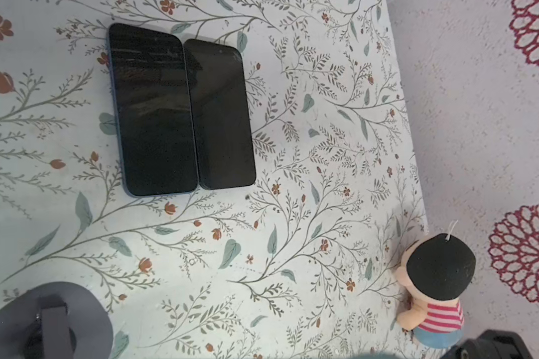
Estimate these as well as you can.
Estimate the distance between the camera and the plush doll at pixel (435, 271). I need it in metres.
Approx. 0.516 metres.

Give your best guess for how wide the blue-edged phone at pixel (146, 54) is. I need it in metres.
Approx. 0.069 metres.

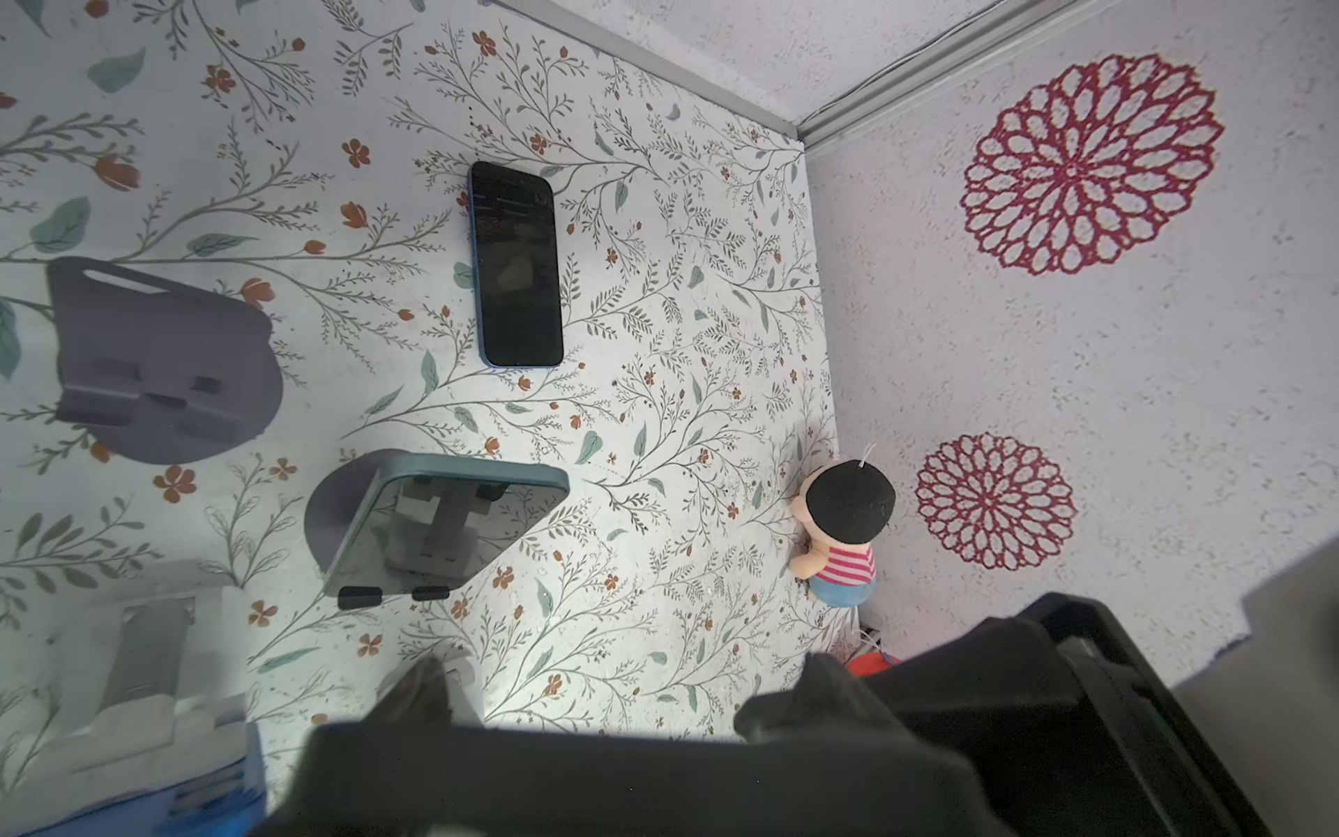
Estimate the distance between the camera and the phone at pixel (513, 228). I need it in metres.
Approx. 0.368 metres.

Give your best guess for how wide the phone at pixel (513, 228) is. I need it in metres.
Approx. 0.068 metres.

